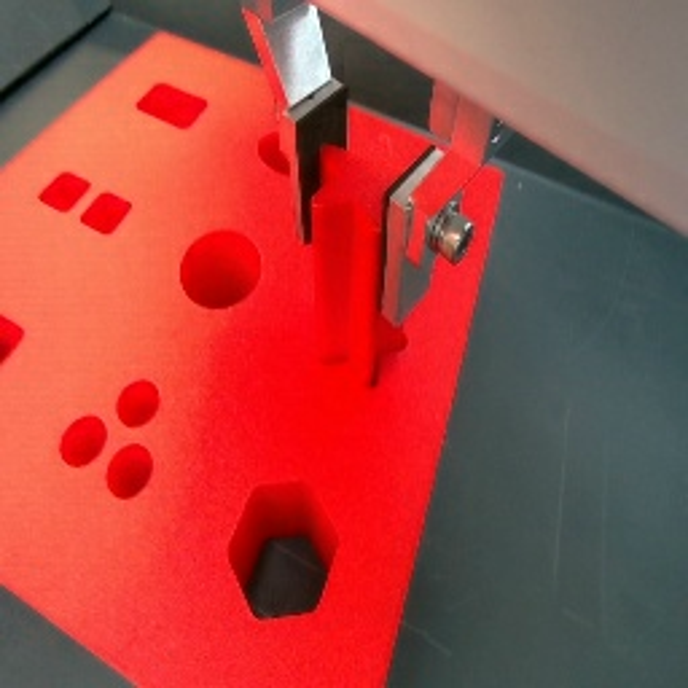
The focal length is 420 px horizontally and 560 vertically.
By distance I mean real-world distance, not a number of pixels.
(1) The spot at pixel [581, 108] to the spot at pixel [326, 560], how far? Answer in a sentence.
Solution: I'd say 14.7 centimeters.
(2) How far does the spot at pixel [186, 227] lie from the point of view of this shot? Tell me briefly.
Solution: Estimated at 19.5 centimeters.
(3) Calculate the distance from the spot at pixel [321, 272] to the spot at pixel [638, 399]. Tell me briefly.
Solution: Roughly 19.8 centimeters in a straight line.
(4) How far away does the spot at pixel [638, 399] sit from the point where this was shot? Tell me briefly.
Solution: Around 22.8 centimeters.
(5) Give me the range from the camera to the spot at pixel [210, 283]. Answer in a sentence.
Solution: The spot at pixel [210, 283] sits about 20.7 centimeters away.
